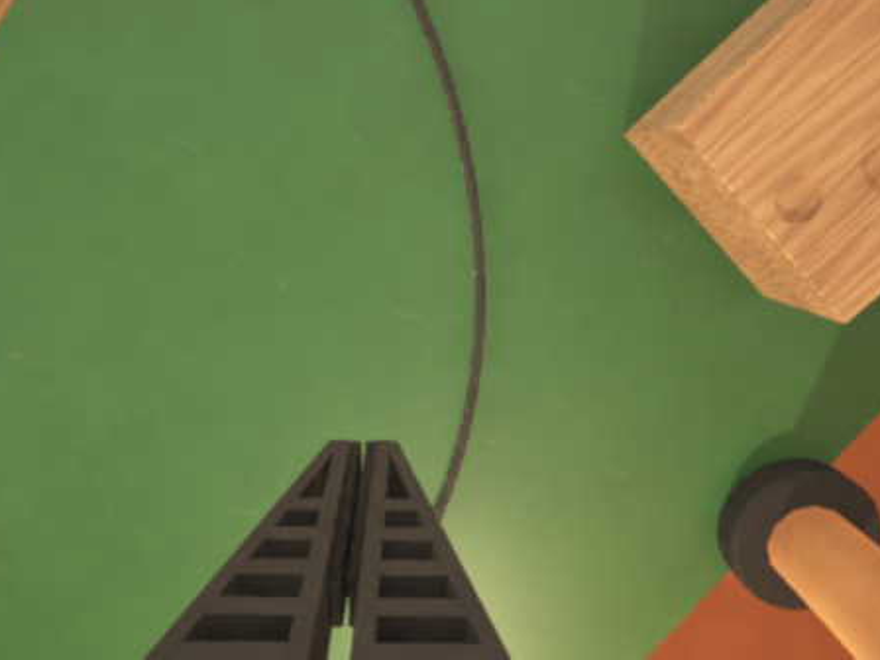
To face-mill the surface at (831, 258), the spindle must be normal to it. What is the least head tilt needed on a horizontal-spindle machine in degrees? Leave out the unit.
90

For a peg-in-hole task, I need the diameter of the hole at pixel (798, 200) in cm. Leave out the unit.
2.2

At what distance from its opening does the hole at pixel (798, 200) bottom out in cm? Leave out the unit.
0.4

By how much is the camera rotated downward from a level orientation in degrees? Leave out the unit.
75

